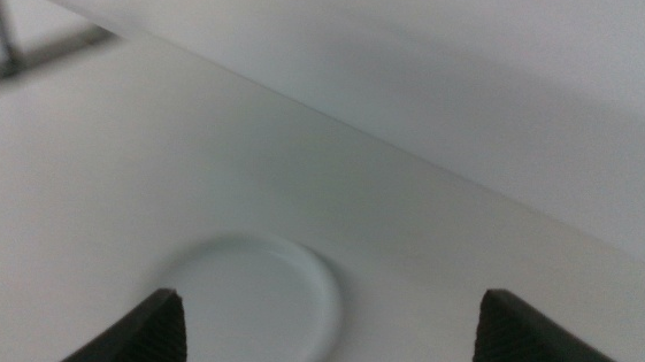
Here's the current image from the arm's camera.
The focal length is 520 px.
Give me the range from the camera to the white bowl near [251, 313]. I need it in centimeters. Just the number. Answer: 50
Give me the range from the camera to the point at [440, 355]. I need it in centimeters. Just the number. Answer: 51
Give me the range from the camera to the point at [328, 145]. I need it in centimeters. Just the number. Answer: 72
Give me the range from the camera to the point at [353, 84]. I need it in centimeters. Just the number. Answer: 73
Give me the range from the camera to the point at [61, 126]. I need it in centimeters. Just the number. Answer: 65
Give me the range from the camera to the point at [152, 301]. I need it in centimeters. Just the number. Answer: 10
